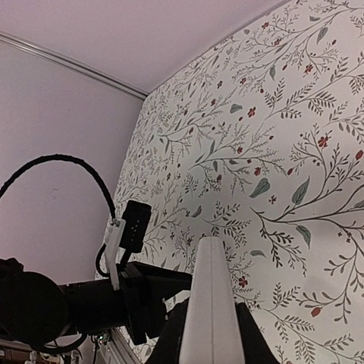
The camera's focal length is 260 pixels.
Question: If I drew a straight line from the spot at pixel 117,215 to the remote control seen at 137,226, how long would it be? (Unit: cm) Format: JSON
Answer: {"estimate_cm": 53.8}

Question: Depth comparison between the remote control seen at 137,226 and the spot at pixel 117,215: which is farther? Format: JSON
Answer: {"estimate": "spot at pixel 117,215"}

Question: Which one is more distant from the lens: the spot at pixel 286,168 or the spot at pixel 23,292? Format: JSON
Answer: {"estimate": "spot at pixel 286,168"}

